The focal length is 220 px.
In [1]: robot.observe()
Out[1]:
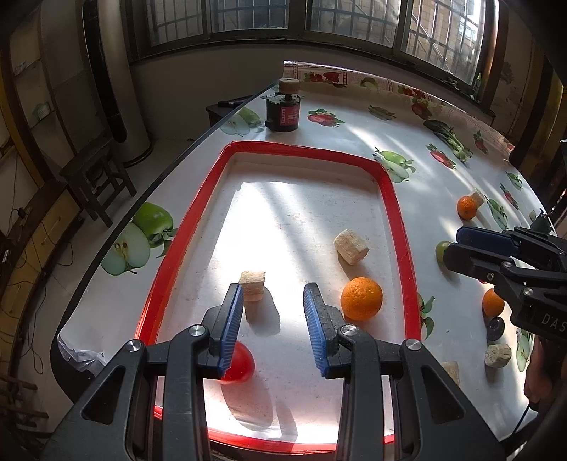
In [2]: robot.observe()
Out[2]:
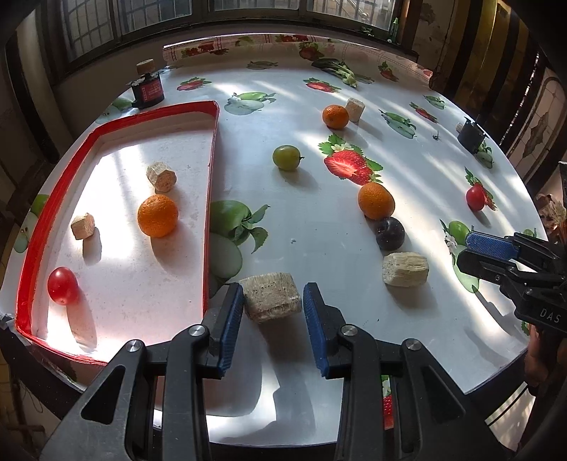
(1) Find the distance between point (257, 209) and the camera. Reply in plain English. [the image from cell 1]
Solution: Point (257, 209) appears at a camera distance of 0.232 m.
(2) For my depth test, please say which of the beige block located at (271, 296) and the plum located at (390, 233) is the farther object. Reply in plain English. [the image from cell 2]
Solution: Depth comparison of the beige block located at (271, 296) and the plum located at (390, 233): the farther is the plum.
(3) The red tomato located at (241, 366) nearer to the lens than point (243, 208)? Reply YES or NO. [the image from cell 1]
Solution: YES
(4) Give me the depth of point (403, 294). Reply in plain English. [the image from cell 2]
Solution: The z-distance from the camera to point (403, 294) is 0.151 m.
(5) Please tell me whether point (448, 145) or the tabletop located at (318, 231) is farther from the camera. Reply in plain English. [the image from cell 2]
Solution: Between point (448, 145) and the tabletop located at (318, 231), the more distant from the lens is point (448, 145).
